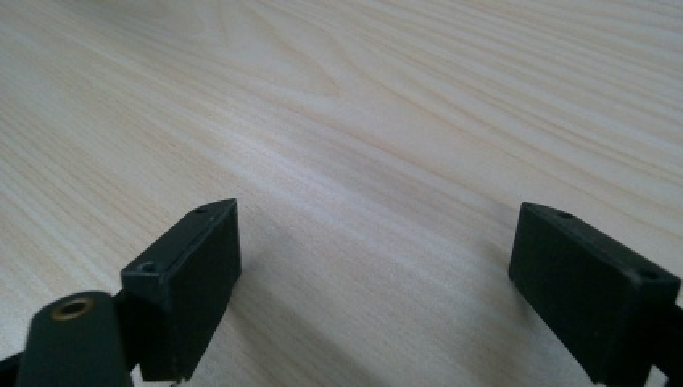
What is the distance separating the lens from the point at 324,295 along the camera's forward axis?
0.100 metres

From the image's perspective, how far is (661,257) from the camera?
0.105 meters

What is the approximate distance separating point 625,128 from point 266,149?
0.133m

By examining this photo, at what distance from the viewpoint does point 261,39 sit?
0.153m

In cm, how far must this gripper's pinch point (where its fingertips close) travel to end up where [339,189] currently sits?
1.3

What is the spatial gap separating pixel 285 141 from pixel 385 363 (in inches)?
3.11

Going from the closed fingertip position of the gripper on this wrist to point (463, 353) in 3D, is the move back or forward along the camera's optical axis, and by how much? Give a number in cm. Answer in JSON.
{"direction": "back", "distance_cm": 2.0}

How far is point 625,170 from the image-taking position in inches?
4.74

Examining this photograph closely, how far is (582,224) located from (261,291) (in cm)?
8.2

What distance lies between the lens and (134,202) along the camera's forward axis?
0.114m

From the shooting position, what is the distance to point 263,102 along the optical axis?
0.136m

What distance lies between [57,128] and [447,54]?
15.6 centimetres

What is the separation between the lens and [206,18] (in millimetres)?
161

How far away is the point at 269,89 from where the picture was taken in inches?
5.46

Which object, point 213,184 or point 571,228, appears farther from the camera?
point 213,184

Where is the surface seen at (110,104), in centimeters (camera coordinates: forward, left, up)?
(13.5, 9.0, 3.5)

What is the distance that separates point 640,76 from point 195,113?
17.9 cm

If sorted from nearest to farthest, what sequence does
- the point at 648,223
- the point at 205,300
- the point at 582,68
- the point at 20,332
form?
the point at 205,300, the point at 20,332, the point at 648,223, the point at 582,68

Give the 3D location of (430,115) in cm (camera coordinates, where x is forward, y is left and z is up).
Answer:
(13.2, -3.4, 2.9)

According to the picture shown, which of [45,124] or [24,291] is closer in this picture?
[24,291]

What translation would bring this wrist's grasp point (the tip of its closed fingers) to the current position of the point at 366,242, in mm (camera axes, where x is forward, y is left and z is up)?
(-5, 1, -9)

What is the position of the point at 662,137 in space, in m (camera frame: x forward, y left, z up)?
(0.127, -0.117, 0.020)

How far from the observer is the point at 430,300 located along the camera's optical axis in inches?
3.91

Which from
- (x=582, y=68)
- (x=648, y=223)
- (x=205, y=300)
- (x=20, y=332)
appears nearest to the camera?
(x=205, y=300)

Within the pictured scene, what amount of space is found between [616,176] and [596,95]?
0.038 metres

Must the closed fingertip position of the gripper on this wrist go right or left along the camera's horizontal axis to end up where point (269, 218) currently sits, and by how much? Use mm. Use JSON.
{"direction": "left", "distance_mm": 31}
